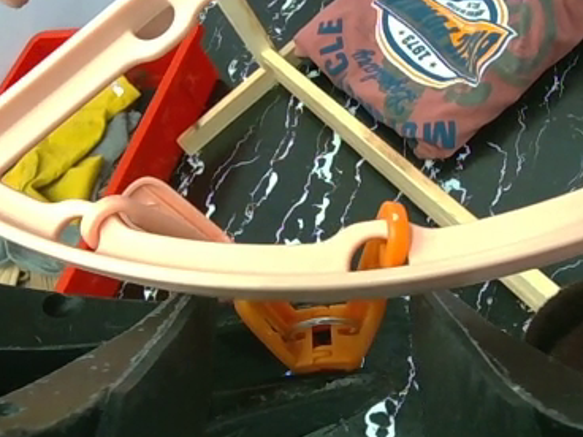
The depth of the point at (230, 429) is 150 mm.
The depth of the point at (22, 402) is 78 mm.
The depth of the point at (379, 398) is 162 mm.
